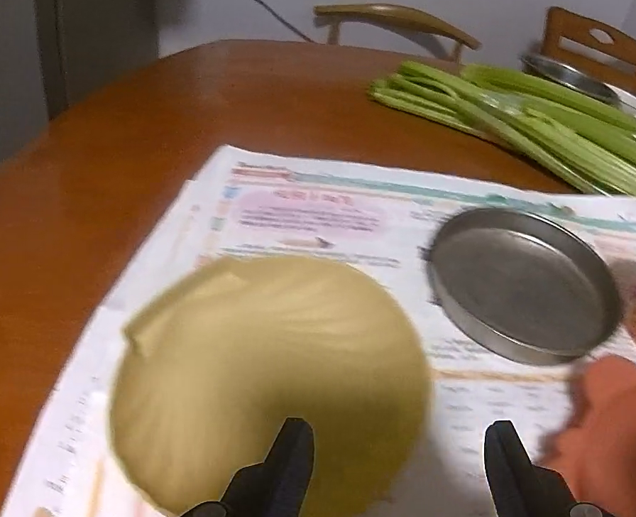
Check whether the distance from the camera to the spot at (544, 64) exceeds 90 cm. No.
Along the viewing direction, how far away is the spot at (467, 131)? About 45.0 cm.
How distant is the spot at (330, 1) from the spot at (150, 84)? Best guess: 92.4 cm.
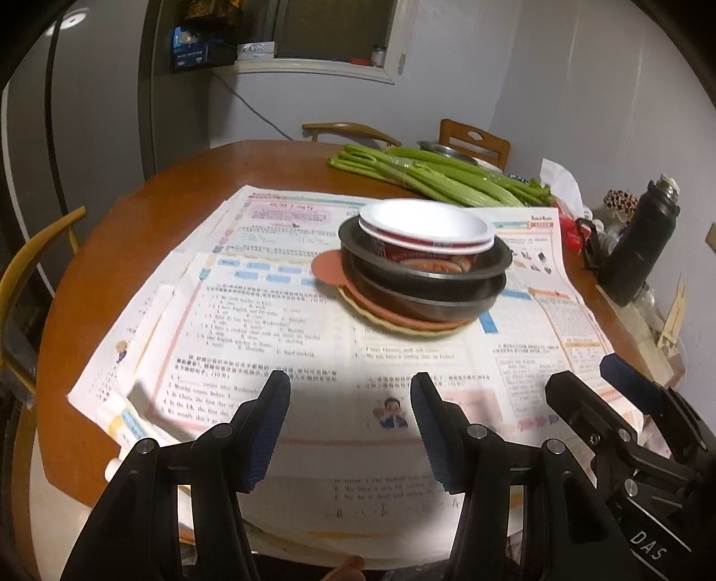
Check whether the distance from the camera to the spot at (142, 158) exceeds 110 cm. No.
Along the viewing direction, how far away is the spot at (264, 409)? About 9.2 cm.
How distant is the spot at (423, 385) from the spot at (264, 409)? Best guess: 6.3 cm.
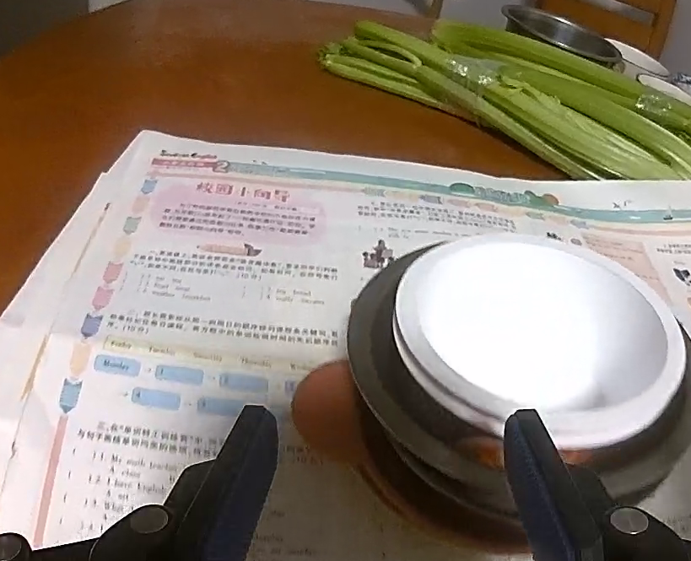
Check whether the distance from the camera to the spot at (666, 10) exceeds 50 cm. Yes.
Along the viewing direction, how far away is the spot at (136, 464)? About 19.7 cm.
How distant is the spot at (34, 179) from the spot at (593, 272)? Best guess: 34.7 cm.
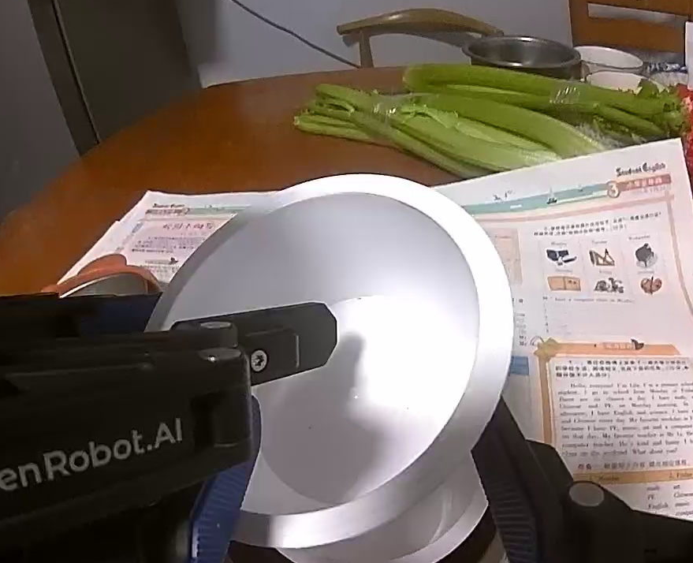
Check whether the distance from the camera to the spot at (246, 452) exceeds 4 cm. Yes.
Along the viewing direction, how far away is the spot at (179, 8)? About 131.1 cm.
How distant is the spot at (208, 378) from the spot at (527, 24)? Best guess: 151.8 cm.
